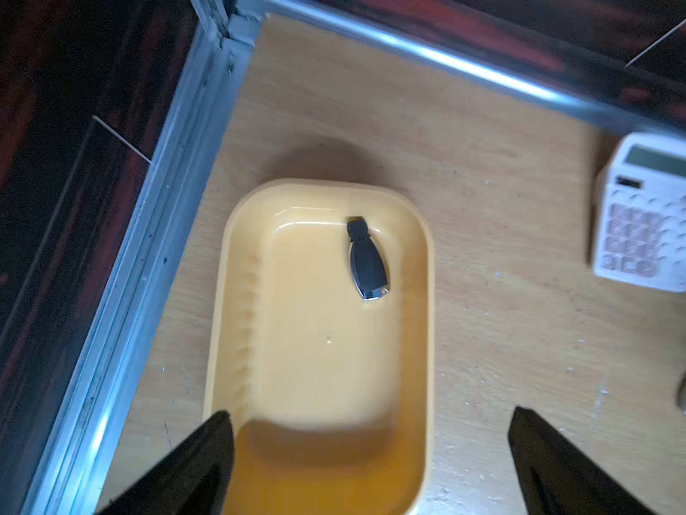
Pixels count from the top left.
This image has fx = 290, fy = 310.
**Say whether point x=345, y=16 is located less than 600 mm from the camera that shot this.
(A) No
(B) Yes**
(B) Yes

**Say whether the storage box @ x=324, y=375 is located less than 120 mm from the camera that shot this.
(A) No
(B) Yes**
(A) No

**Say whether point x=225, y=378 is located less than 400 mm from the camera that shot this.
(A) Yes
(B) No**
(A) Yes

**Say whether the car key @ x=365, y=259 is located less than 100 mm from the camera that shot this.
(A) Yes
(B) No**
(B) No

